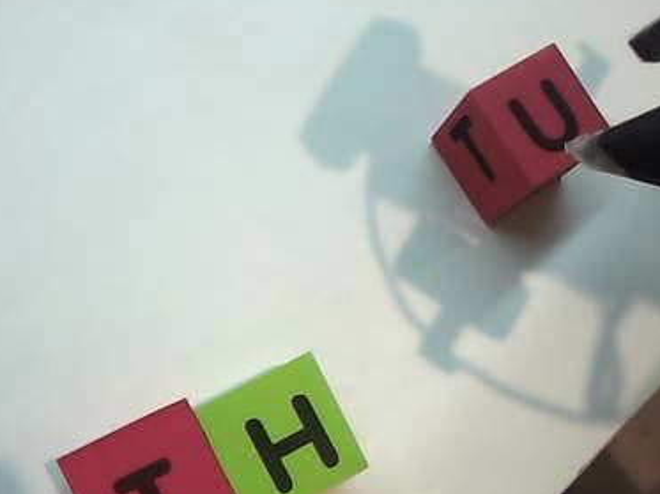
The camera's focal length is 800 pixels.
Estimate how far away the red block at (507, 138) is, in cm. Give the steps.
True size ≈ 7.1 cm
Edge pixels: (453, 175), (583, 88)
Size in the image = √((583 - 453)² + (175 - 88)²) = 156 px
Distance from the camera = focal length × true size / size in the image = 800 × 7.1 / 156 = 36.4 cm
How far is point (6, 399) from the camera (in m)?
0.337
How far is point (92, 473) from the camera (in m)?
0.291
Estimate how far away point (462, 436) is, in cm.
37.4
